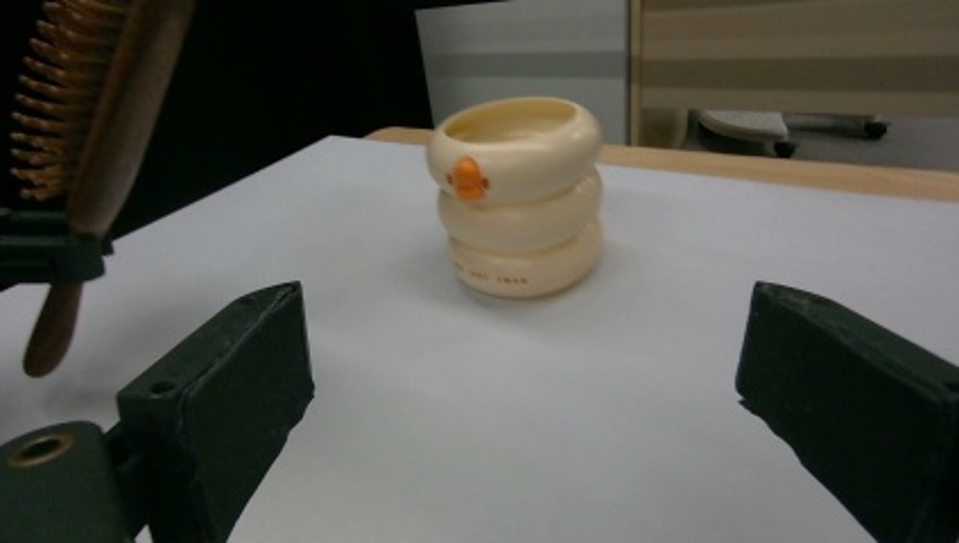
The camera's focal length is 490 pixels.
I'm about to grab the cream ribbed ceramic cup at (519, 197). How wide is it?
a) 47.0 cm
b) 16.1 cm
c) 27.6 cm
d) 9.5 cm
d)

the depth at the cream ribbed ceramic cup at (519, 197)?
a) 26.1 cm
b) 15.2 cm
a)

